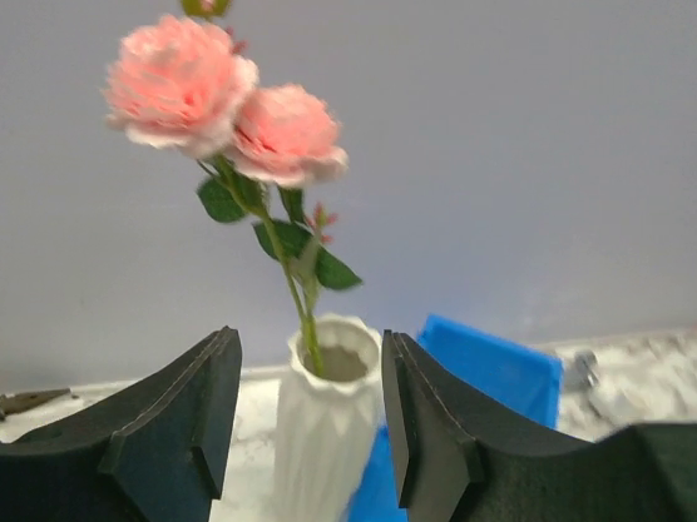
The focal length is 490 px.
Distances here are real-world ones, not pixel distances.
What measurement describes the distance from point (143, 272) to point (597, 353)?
616 mm

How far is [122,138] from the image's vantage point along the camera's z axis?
1.328ft

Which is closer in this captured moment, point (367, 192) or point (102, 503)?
point (102, 503)

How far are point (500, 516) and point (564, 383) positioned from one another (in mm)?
652

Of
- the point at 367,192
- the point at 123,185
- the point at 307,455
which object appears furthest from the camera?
the point at 367,192

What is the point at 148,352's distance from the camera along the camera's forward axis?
56.3 cm

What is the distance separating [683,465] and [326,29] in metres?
0.408

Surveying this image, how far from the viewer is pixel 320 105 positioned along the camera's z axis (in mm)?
256

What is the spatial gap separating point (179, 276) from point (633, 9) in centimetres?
48.5

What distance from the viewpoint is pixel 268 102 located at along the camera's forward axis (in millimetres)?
243

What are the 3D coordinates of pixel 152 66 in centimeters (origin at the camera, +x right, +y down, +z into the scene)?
(-9.0, -8.9, 22.5)

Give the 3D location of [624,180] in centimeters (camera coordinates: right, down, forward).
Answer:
(30.7, -8.9, 55.6)

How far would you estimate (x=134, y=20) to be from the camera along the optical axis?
0.356m

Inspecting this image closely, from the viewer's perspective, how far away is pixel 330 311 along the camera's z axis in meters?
0.586

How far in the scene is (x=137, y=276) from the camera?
0.494 meters

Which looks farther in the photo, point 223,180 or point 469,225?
point 469,225

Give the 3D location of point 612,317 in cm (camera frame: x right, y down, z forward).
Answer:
(38.1, 8.2, 71.5)

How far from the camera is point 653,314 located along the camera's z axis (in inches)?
28.98

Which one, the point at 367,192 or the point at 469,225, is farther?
the point at 469,225

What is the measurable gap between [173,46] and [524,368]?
0.471 meters

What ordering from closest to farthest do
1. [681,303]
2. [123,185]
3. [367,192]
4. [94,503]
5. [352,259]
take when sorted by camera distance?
1. [94,503]
2. [123,185]
3. [367,192]
4. [352,259]
5. [681,303]

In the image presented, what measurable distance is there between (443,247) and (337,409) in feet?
0.919

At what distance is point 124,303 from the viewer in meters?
0.513
